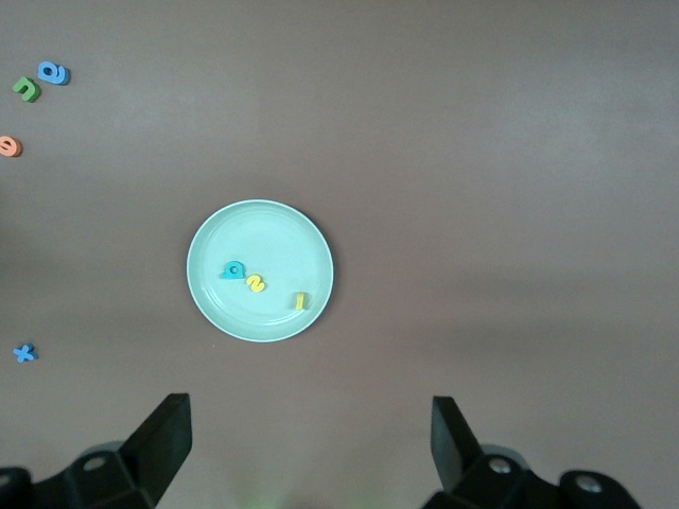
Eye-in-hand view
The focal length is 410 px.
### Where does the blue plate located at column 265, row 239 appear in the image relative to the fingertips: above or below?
above

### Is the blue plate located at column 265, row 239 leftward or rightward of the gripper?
left

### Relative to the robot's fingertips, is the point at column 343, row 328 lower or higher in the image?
higher

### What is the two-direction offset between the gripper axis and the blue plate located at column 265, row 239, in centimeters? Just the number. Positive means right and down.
(-9.1, -3.6)

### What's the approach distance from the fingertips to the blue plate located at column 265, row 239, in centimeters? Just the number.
41.0

